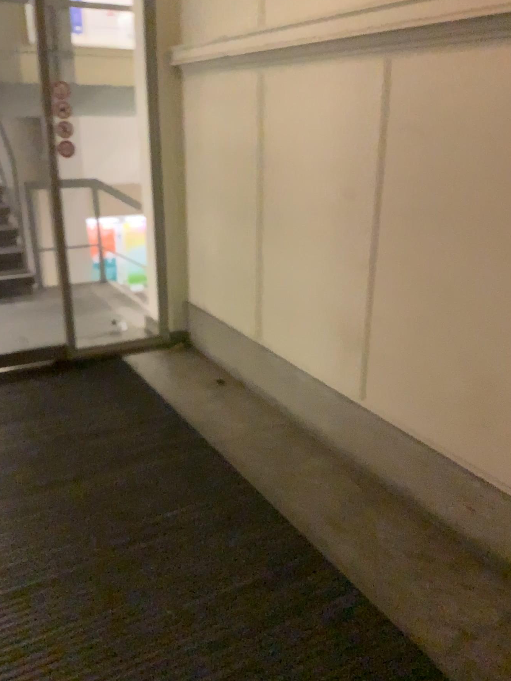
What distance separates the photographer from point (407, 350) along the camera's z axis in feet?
7.81

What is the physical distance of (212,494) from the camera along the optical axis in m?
2.56

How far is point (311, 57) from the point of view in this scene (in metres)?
2.61

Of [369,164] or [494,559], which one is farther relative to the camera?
[369,164]

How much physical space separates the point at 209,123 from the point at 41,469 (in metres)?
2.07

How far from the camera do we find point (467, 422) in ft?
7.07

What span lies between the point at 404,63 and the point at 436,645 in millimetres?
1883

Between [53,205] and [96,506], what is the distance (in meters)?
1.90

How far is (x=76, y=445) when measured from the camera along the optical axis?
2.94 metres

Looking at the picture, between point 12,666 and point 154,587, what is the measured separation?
47cm

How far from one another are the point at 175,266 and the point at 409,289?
230 centimetres

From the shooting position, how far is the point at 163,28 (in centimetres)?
402

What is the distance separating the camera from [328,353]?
285 centimetres

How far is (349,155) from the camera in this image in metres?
2.49

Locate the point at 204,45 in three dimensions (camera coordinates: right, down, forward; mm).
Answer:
(-277, -1586, 3345)

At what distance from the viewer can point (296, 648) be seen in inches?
71.3

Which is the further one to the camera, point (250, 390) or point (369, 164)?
point (250, 390)

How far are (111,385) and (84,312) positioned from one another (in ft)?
4.92

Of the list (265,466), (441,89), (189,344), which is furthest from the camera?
(189,344)

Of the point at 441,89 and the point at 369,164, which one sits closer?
the point at 441,89

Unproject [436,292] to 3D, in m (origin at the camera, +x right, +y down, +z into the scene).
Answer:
(0.64, -0.17, 2.19)

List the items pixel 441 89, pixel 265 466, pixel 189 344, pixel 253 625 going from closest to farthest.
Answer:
pixel 253 625 → pixel 441 89 → pixel 265 466 → pixel 189 344

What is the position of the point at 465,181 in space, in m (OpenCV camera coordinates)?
(0.67, -0.51, 1.99)
